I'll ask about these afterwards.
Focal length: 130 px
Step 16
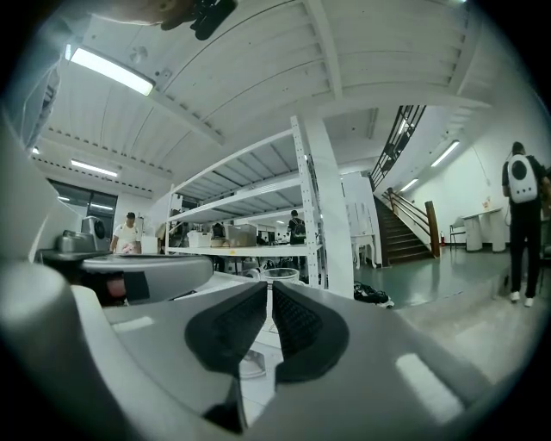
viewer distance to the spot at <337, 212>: 1.0 m
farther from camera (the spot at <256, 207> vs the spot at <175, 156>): the spot at <175, 156>
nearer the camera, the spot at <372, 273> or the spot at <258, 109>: the spot at <258, 109>
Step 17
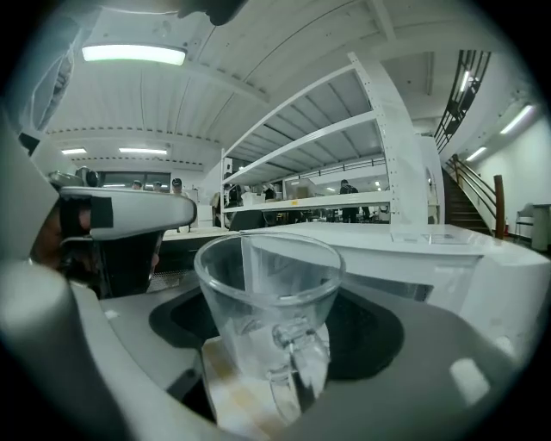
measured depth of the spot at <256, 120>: 2.1 m
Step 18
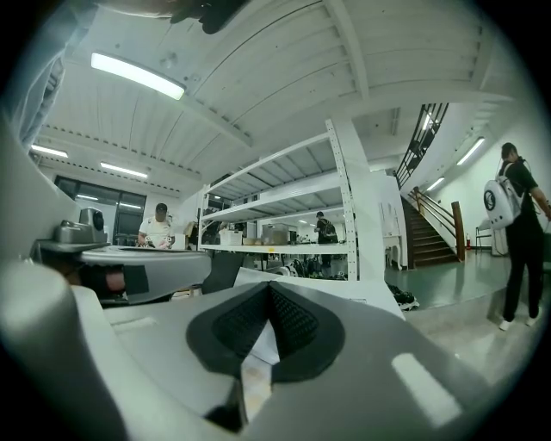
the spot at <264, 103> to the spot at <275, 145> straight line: 0.7 m
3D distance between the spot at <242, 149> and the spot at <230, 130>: 0.6 m
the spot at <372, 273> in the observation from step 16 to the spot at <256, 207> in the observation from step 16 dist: 2.5 m
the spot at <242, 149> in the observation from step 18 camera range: 2.3 m
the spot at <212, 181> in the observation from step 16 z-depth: 1.5 m
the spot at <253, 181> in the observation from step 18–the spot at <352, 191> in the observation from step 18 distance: 1.2 m
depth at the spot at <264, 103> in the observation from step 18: 1.4 m
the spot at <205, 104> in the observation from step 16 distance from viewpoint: 1.3 m
